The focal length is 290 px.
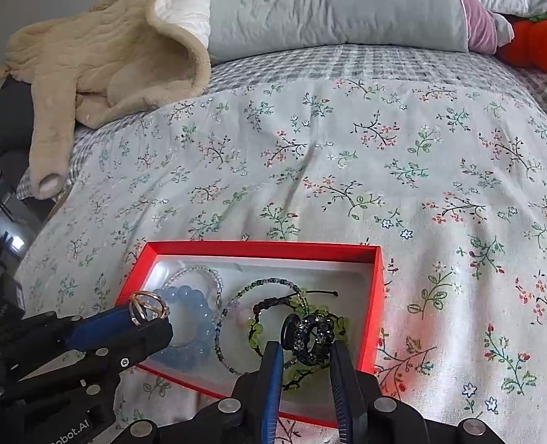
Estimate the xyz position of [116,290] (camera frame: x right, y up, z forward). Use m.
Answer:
(-0.164, -0.063, 0.267)

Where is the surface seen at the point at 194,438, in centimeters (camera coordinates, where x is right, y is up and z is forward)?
(-2.2, -5.4, 5.8)

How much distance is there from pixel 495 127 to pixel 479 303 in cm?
23.7

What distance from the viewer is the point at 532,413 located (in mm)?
95

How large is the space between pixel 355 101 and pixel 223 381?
1.113 ft

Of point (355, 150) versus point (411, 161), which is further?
point (355, 150)

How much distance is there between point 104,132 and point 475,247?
2.520ft

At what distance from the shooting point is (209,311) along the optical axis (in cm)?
17.4

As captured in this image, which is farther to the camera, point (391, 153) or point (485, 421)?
point (391, 153)

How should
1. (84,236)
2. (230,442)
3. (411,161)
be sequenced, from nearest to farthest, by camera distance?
(230,442)
(411,161)
(84,236)

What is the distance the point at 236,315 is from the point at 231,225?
0.123 meters

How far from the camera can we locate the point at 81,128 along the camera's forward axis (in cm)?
82.6

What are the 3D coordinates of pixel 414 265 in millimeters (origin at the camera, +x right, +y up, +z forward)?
(101, -29, 192)

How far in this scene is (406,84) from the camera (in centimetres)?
32.8

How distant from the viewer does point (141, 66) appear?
68.5 centimetres

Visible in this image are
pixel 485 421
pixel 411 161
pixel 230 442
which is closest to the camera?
pixel 230 442

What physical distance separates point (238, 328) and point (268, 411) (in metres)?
0.091

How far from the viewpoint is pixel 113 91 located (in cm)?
72.8

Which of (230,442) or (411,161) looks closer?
(230,442)

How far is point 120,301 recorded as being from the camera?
19.4cm

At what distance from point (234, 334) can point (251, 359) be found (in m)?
0.021

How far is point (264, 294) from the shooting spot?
0.562 feet

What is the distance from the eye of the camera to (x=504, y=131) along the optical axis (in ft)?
0.837
